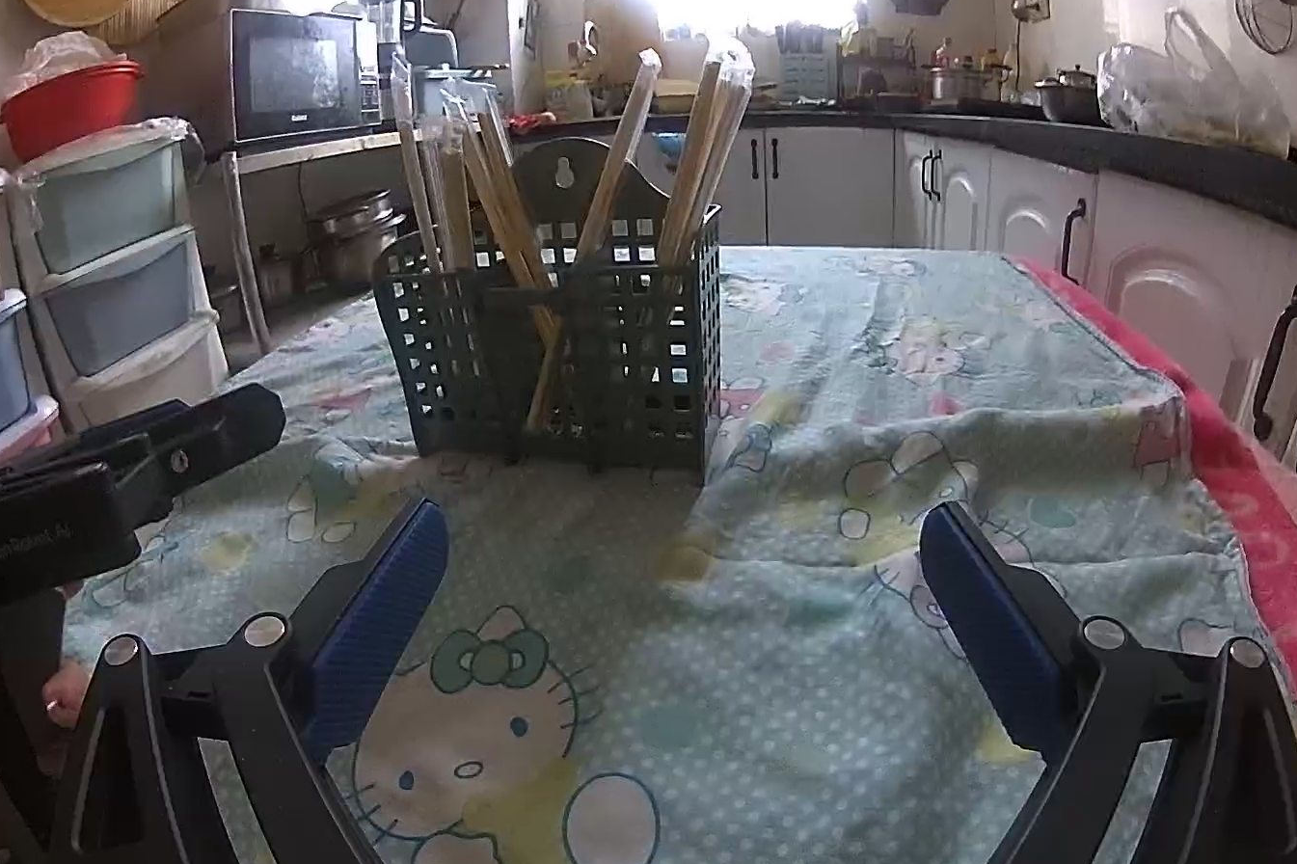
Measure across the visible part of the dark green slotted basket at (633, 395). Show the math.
True span ≈ 17.7 cm
Edges: (537, 455), (565, 138)
Apparent span = sqrt((565 - 537)^2 + (455 - 138)^2) = 318 px
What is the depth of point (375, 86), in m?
1.178
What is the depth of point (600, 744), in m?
0.150
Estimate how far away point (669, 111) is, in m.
2.097
